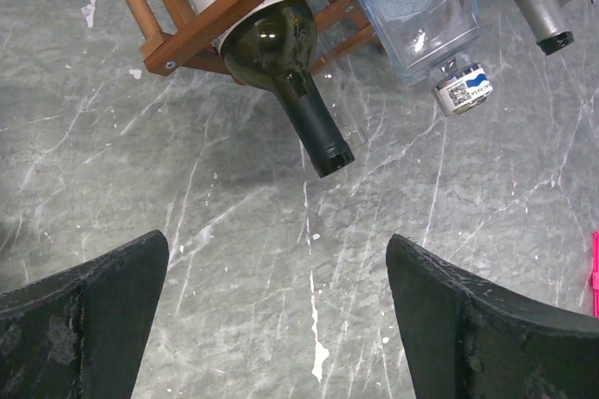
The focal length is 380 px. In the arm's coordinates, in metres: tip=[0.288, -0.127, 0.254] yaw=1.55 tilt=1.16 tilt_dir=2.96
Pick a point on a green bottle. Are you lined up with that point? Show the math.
Green bottle: pixel (545, 18)
Going straight down, the gripper lands at: (203, 267)
Offset right in the image: about 0.314 m
Offset up in the image: about 0.254 m
Image right, in the arm's axes = (cos(yaw), sin(yaw)) = (cos(1.55), sin(1.55)) = (0.021, 1.000)
Image up, in the arm's axes = (-sin(yaw), cos(yaw)) = (-1.000, 0.021)
Move = offset right * image right + offset up * image up = 0.314 * (0.021, 1.000) + 0.254 * (-1.000, 0.021) = (-0.247, 0.319) m
New position = tip + move = (0.288, -0.127) + (-0.247, 0.319) = (0.041, 0.192) m
Distance to move = sqrt((-0.247)^2 + 0.319^2) = 0.403 m
Lined up (within 0.02 m)? 0.403 >= 0.02, so no
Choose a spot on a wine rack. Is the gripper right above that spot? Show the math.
Wine rack: pixel (180, 48)
Going straight down, the gripper lands at: (203, 267)
Offset right in the image: about -0.042 m
Offset up in the image: about 0.125 m
Image right, in the arm's axes = (cos(yaw), sin(yaw)) = (cos(1.55), sin(1.55)) = (0.021, 1.000)
Image up, in the arm's axes = (-sin(yaw), cos(yaw)) = (-1.000, 0.021)
Move = offset right * image right + offset up * image up = -0.042 * (0.021, 1.000) + 0.125 * (-1.000, 0.021) = (-0.126, -0.039) m
New position = tip + move = (0.288, -0.127) + (-0.126, -0.039) = (0.162, -0.166) m
Distance to move = sqrt((-0.126)^2 + (-0.039)^2) = 0.132 m
Lined up (within 0.02 m)? 0.132 >= 0.02, so no
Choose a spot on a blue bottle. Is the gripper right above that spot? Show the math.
Blue bottle: pixel (420, 14)
Going straight down, the gripper lands at: (203, 267)
Offset right in the image: about 0.094 m
Offset up in the image: about 0.142 m
Image right, in the arm's axes = (cos(yaw), sin(yaw)) = (cos(1.55), sin(1.55)) = (0.021, 1.000)
Image up, in the arm's axes = (-sin(yaw), cos(yaw)) = (-1.000, 0.021)
Move = offset right * image right + offset up * image up = 0.094 * (0.021, 1.000) + 0.142 * (-1.000, 0.021) = (-0.140, 0.097) m
New position = tip + move = (0.288, -0.127) + (-0.140, 0.097) = (0.148, -0.030) m
Distance to move = sqrt((-0.140)^2 + 0.097^2) = 0.170 m
Lined up (within 0.02 m)? 0.170 >= 0.02, so no
